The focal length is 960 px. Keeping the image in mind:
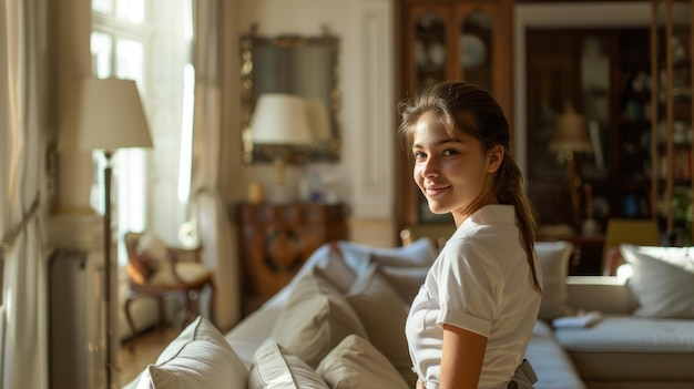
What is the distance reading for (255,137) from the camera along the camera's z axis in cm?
738

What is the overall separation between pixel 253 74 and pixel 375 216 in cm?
158

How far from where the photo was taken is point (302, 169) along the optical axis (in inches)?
318

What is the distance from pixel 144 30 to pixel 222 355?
5.25 m

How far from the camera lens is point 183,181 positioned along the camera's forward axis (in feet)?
23.7

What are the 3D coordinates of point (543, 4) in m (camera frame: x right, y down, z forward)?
(1.71, -1.65, 8.34)

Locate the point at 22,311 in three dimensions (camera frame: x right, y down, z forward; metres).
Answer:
(-1.32, 0.48, 3.89)

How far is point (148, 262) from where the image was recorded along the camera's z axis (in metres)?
6.24

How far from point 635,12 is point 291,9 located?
9.76ft

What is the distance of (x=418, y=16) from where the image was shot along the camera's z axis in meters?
7.45

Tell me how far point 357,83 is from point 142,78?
1.84 meters

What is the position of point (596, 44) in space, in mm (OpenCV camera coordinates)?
(2222, -1330, 8516)

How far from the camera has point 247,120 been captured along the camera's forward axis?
8.05 m

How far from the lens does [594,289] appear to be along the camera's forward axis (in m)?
5.29

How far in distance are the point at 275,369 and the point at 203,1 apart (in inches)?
211

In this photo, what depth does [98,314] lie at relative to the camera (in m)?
4.48

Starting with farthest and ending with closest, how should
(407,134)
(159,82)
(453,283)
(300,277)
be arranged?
(159,82) > (300,277) > (407,134) > (453,283)

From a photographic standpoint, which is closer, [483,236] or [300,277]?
[483,236]

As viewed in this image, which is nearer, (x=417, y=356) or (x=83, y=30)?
(x=417, y=356)

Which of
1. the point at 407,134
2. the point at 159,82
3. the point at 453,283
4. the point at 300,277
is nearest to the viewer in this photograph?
the point at 453,283

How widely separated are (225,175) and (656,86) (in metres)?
3.48

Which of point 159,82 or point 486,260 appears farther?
point 159,82

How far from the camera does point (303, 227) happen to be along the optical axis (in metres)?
7.63
